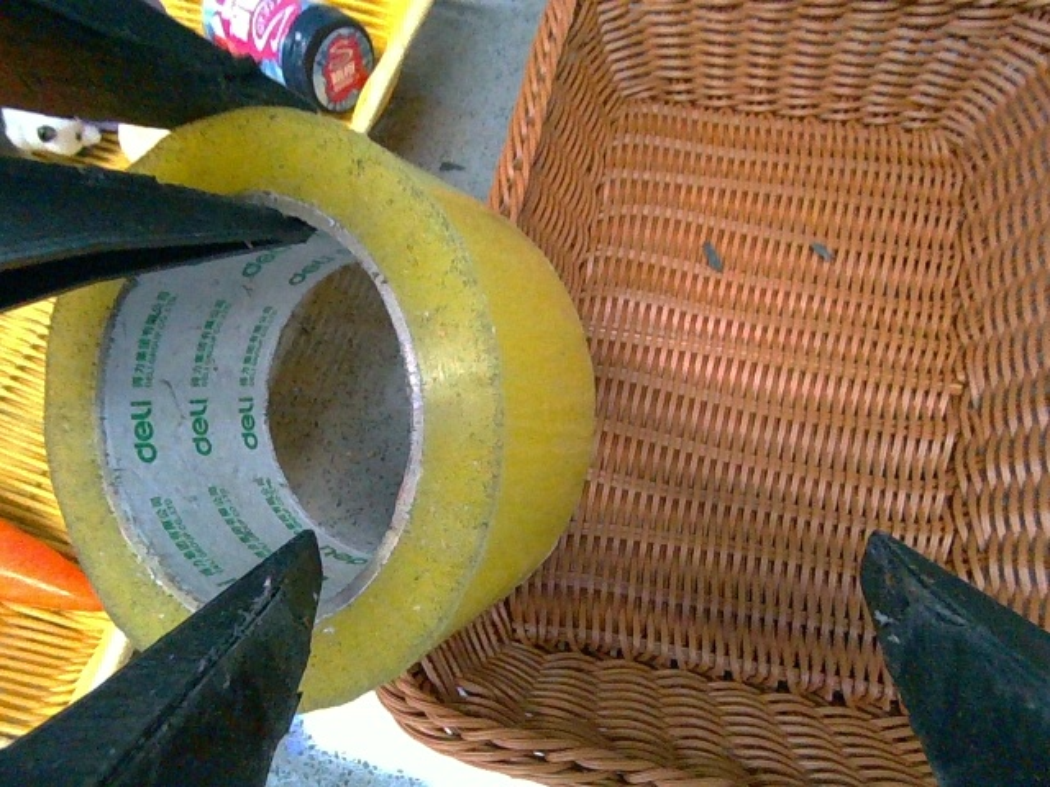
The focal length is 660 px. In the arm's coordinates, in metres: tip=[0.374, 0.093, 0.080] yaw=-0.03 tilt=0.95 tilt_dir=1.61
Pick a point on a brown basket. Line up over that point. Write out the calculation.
Brown basket: at (822, 392)
Going straight down, the gripper lands at: (580, 633)
Gap right in the image ≈ 0.104 m
Gap up in the image ≈ 0.097 m
Image right, in the arm's axes = (cos(yaw), sin(yaw)) = (cos(-0.03), sin(-0.03)) = (1.000, -0.030)
Image up, in the arm's axes = (-sin(yaw), cos(yaw)) = (0.030, 1.000)
Move = gap right × image right + gap up × image up = 0.104 × (1.000, -0.030) + 0.097 × (0.030, 1.000) = (0.107, 0.094) m
New position = tip + move = (0.374, 0.093) + (0.107, 0.094) = (0.481, 0.187) m
Distance to move = √(0.107² + 0.094²) = 0.142 m
Lined up before the move (within 0.02 m)? 0.142 ≥ 0.02, so no
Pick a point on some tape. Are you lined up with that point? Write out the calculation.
Tape: at (378, 384)
Going straight down, the gripper lands at: (580, 633)
Gap right in the image ≈ -0.092 m
Gap up in the image ≈ 0.111 m
Image right, in the arm's axes = (cos(yaw), sin(yaw)) = (cos(-0.03), sin(-0.03)) = (1.000, -0.030)
Image up, in the arm's axes = (-sin(yaw), cos(yaw)) = (0.030, 1.000)
Move = gap right × image right + gap up × image up = -0.092 × (1.000, -0.030) + 0.111 × (0.030, 1.000) = (-0.089, 0.114) m
New position = tip + move = (0.374, 0.093) + (-0.089, 0.114) = (0.285, 0.207) m
Distance to move = √((-0.089)² + 0.114²) = 0.145 m
Lined up (within 0.02 m)? 0.145 ≥ 0.02, so no
